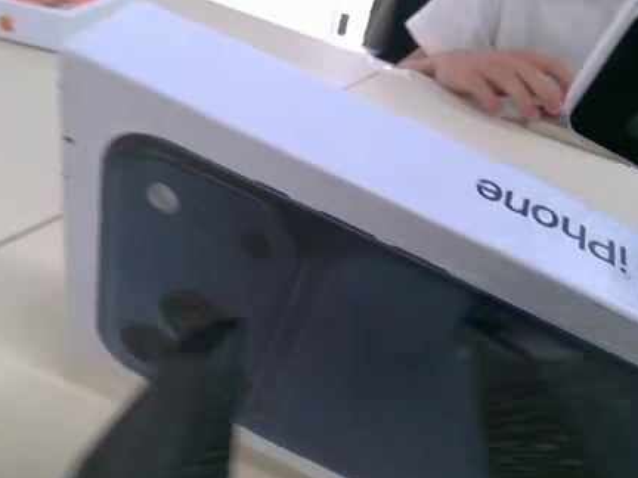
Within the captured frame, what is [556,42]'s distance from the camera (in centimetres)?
73.2

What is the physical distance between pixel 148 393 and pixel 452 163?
7.4 cm

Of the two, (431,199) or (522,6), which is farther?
(522,6)

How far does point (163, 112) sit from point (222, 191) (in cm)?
1.9

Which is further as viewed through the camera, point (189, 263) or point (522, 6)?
point (522, 6)

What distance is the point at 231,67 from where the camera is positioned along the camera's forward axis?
4.79 inches

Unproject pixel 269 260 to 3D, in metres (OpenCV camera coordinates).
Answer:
(-0.010, 0.005, 0.120)

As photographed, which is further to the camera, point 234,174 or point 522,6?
point 522,6

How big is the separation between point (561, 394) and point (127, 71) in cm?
9.4

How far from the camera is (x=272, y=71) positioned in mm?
125

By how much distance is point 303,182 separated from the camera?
4.29 inches

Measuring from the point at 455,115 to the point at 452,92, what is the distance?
0.11 meters

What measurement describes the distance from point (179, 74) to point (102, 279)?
0.175ft

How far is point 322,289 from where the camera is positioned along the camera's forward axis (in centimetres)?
11.9

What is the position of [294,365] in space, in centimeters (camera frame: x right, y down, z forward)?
(-0.6, 2.9, 13.3)

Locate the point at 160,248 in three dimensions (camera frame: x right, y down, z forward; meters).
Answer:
(-0.035, 0.002, 0.130)

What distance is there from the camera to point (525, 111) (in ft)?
2.16

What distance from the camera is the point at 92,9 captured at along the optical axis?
0.50 meters

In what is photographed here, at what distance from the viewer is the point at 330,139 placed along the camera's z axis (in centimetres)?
11.2

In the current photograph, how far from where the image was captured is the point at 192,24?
0.429 feet

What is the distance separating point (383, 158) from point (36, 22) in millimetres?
436
